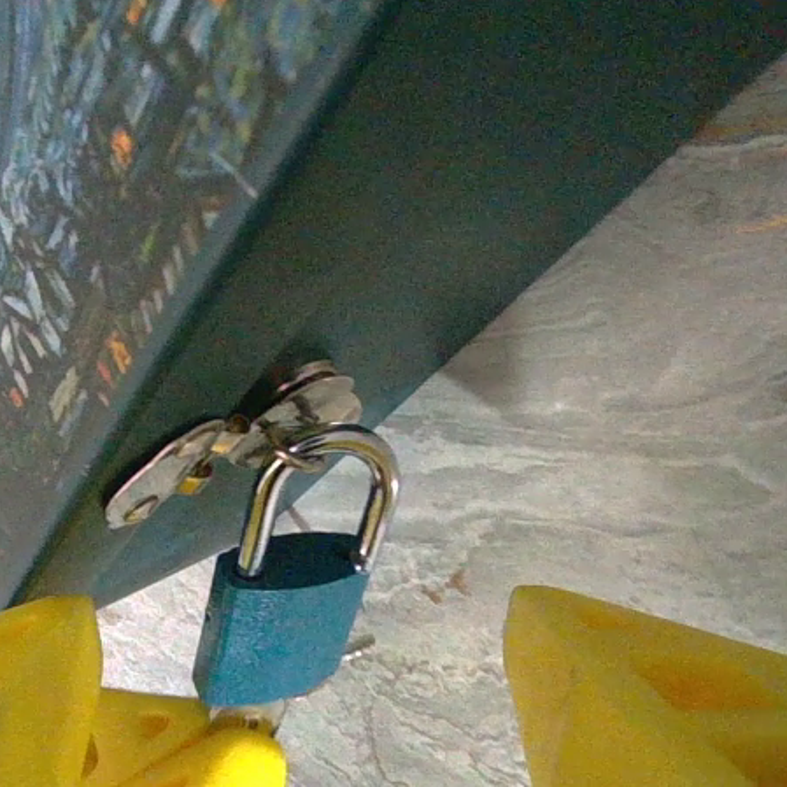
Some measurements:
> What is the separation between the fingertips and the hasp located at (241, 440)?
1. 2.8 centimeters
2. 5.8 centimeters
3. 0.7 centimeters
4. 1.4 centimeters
1
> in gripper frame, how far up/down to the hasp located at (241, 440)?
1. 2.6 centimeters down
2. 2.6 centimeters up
2
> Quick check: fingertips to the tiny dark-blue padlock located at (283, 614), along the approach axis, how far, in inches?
0.2 inches
